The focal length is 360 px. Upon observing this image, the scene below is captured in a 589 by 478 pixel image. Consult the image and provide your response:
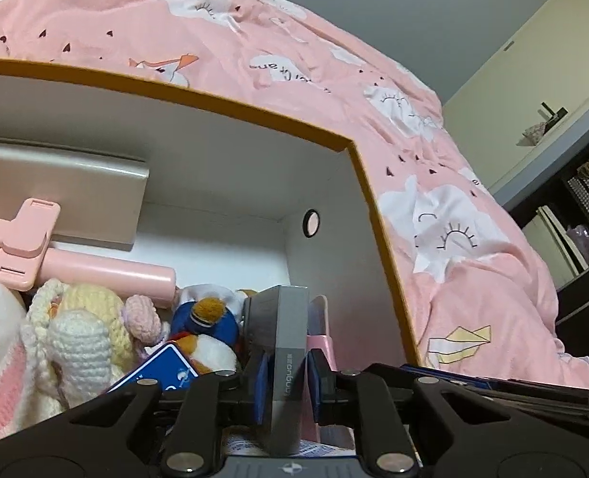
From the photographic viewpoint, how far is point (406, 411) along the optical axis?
0.280 feet

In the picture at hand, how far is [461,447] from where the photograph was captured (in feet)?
0.182

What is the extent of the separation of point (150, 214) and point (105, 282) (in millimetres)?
76

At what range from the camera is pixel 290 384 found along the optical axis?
0.402 feet

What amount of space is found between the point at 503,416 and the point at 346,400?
1.75 inches

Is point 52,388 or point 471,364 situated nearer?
point 52,388

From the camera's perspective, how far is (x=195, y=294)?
212mm

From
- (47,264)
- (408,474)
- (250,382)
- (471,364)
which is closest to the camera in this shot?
(408,474)

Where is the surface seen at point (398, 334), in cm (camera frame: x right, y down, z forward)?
(5.8, 5.2, 18.7)

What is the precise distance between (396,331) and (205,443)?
0.485 feet

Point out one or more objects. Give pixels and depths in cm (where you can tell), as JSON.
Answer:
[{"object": "silver case", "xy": [45, 188], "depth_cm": 18.3}, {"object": "slim grey box", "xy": [287, 336], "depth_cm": 12.8}, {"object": "pink clip handle", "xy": [31, 241], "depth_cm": 15.9}, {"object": "cream door", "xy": [576, 49]}, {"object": "blue card", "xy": [165, 370]}, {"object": "orange-rimmed box", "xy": [194, 97], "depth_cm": 18.6}]

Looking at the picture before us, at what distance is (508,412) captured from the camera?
65 mm

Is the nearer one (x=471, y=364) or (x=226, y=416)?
(x=226, y=416)

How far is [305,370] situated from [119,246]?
169mm

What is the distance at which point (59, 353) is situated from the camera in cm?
12.1

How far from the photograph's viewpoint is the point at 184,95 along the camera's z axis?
183mm

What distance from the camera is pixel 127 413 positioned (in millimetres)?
69

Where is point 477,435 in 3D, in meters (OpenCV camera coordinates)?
(0.038, 0.040, 0.058)
